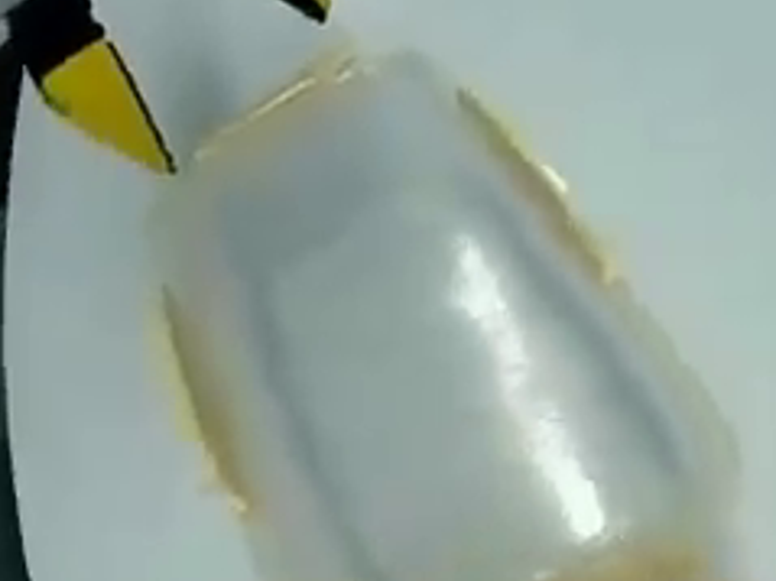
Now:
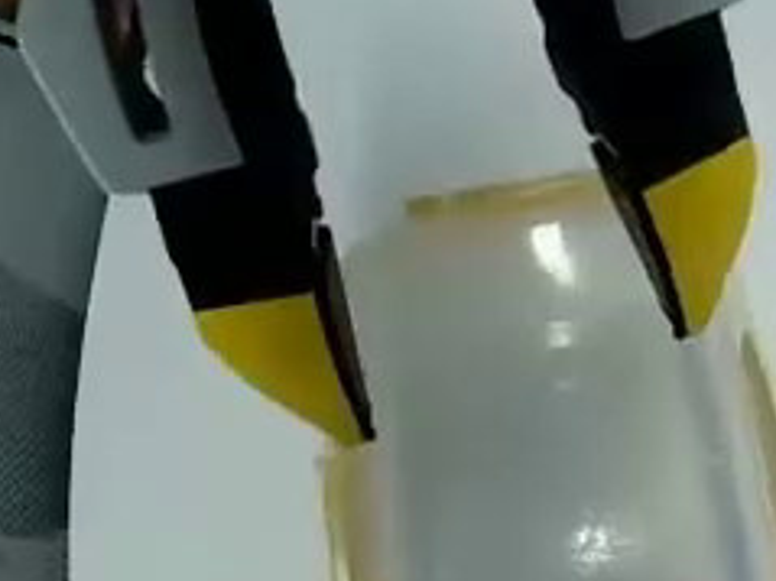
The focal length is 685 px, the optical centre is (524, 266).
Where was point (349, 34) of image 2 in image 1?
[168, 81]
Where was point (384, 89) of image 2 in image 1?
[204, 110]
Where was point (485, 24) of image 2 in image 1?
[276, 31]
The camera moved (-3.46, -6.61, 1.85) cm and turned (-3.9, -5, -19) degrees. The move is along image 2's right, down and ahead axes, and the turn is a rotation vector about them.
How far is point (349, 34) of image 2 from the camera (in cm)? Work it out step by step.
In image 1: (168, 81)
Lens distortion: too large to triangulate
Depth ~ 33.3 cm
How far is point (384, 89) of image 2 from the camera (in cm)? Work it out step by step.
In image 1: (204, 110)
Lens distortion: too large to triangulate
Depth ~ 31.1 cm
